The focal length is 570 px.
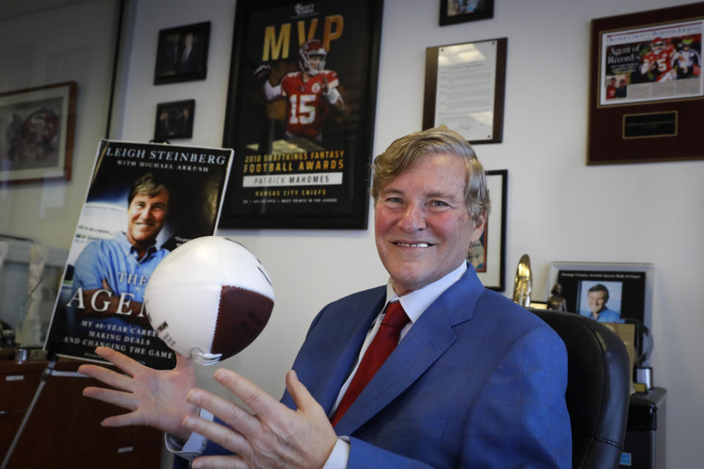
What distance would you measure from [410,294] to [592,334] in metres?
0.38

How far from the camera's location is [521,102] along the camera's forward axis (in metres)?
2.23

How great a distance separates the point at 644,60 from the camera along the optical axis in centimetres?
203

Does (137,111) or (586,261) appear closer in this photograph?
(586,261)

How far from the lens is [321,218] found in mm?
2549

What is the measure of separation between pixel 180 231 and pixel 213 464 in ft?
5.52

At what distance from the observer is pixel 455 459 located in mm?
990

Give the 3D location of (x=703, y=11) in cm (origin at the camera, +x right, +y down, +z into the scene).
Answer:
(121, -77, 196)

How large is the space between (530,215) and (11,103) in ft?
7.68

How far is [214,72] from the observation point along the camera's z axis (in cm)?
294

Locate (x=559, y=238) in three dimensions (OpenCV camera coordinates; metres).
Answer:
(0.76, 0.01, 2.09)

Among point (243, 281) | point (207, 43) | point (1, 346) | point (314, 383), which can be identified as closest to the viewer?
point (243, 281)

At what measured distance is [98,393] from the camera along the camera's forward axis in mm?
1056

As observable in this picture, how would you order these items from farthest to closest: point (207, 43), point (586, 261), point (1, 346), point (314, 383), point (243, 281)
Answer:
point (207, 43)
point (1, 346)
point (586, 261)
point (314, 383)
point (243, 281)

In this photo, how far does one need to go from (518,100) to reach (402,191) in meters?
1.15

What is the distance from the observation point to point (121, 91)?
312 cm

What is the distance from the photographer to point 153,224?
2.38 metres

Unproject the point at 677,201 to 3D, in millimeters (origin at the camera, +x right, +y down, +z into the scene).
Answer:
(1108, -111, 1936)

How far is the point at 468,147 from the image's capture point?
1305mm

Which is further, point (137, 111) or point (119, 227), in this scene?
point (137, 111)

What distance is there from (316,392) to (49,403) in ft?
5.12

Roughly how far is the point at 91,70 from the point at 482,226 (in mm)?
2535
